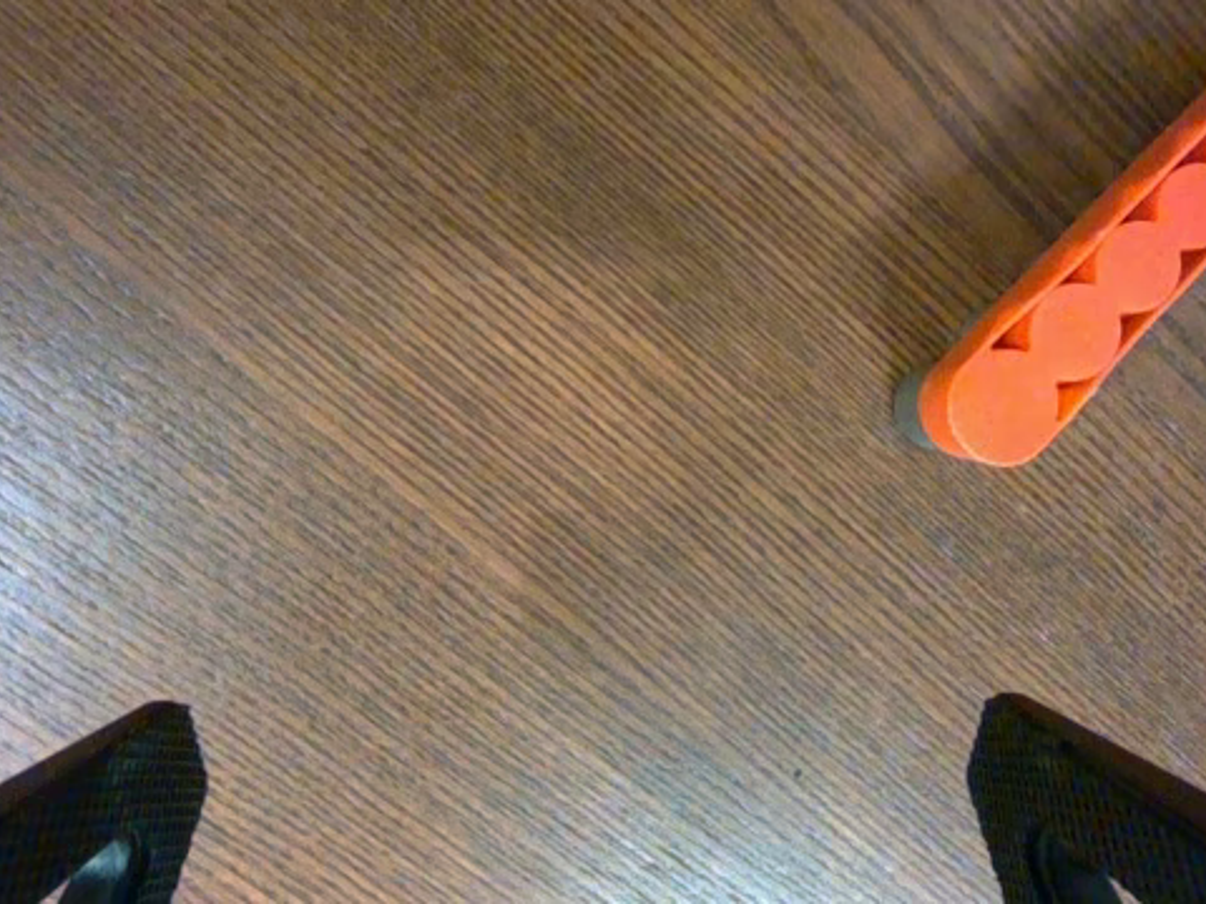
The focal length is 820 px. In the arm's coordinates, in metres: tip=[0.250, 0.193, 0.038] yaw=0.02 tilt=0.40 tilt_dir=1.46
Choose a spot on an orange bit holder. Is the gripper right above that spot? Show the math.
Orange bit holder: at (1146, 239)
Going straight down, the gripper lands at: (572, 625)
Gap right in the image ≈ 0.088 m
Gap up in the image ≈ 0.065 m
Image right, in the arm's axes = (cos(yaw), sin(yaw)) = (cos(0.02), sin(0.02)) = (1.000, 0.020)
Image up, in the arm's axes = (-sin(yaw), cos(yaw)) = (-0.020, 1.000)
Move = gap right × image right + gap up × image up = 0.088 × (1.000, 0.020) + 0.065 × (-0.020, 1.000) = (0.087, 0.067) m
New position = tip + move = (0.250, 0.193) + (0.087, 0.067) = (0.337, 0.260) m
Length of the move = √(0.087² + 0.067²) = 0.110 m
Lined up (within 0.02 m)? 0.110 ≥ 0.02, so no
